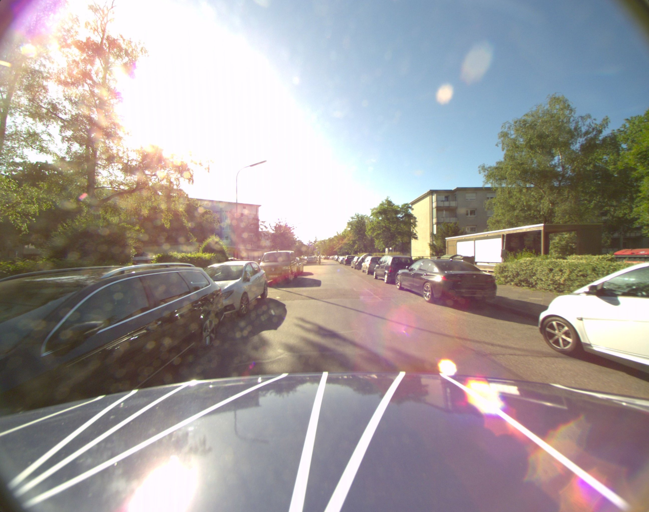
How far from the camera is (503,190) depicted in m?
24.2

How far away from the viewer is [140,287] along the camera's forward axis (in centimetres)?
277

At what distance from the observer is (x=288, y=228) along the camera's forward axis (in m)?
55.7

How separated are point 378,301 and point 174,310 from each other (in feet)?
21.6

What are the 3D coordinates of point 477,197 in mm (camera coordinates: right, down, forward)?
(24684, -9863, 37077)

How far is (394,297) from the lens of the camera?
8992mm

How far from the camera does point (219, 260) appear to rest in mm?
14681

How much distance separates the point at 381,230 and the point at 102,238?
3539 centimetres

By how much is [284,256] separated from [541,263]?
12.5m

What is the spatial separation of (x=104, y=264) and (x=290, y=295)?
258 inches

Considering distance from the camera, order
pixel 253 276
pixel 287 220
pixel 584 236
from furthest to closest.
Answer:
pixel 287 220, pixel 584 236, pixel 253 276

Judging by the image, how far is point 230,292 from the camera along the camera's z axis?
222 inches

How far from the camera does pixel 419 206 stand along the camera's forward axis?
43514 mm

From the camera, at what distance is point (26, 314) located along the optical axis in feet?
6.49

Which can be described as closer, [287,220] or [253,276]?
[253,276]

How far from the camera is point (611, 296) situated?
308 centimetres

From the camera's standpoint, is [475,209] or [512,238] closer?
[512,238]

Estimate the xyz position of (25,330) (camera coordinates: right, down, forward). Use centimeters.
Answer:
(-328, 79, 249)

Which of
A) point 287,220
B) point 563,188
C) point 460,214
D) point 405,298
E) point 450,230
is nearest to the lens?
point 405,298

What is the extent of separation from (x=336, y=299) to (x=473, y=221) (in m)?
37.7

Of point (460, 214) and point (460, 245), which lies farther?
point (460, 214)

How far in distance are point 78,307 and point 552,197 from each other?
30542 mm

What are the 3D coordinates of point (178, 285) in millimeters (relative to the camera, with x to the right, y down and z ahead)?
(-2273, 419, 3529)
